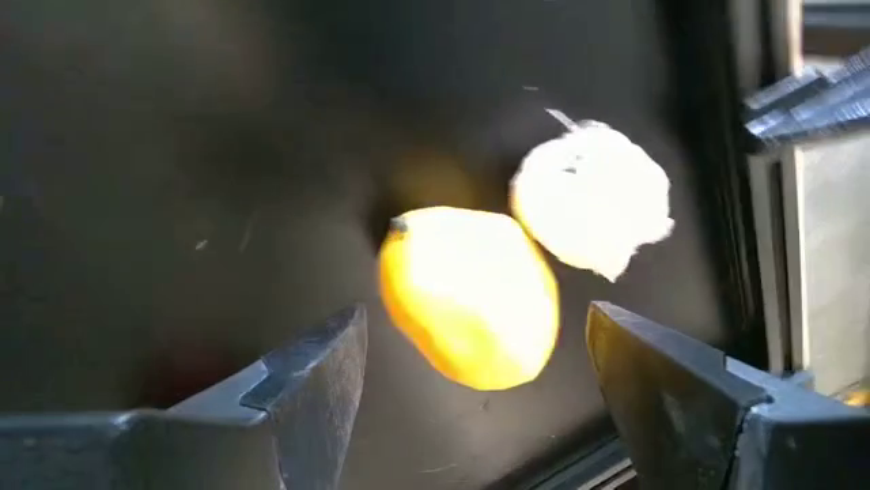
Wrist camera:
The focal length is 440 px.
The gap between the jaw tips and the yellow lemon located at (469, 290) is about 0.03 meters.
